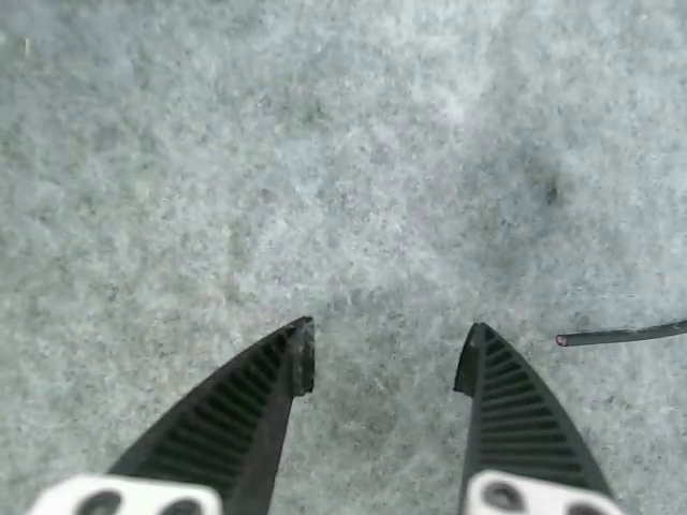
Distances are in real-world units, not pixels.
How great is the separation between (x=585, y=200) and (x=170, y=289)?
0.424 ft

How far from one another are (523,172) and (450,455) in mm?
93

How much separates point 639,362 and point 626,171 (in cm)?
6.6

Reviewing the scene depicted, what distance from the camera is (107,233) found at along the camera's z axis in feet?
0.418

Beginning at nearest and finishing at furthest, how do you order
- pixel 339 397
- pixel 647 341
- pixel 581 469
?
pixel 581 469
pixel 339 397
pixel 647 341

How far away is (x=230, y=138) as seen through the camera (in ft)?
0.428

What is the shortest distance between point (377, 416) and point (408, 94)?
9.7 cm

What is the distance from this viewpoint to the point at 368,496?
0.152 metres

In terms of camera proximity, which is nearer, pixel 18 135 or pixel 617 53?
pixel 18 135

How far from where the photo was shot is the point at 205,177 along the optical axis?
0.131m

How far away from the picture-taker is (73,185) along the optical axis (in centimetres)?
12.4

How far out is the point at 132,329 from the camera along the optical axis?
13.2 centimetres

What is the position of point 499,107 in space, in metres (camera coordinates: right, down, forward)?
(0.044, -0.045, 0.145)

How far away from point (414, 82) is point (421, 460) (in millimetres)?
116

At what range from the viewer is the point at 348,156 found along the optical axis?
0.452ft

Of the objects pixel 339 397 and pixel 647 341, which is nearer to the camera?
pixel 339 397

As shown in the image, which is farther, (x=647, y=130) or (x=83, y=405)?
(x=647, y=130)

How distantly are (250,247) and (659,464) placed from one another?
0.542ft

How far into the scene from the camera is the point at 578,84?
0.150 metres

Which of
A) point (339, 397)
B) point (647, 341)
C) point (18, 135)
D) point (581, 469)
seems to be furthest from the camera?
point (647, 341)

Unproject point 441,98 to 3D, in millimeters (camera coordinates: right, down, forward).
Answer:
(26, -47, 141)

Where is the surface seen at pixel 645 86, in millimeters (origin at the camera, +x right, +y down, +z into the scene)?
(93, -55, 155)

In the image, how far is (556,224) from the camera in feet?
0.506
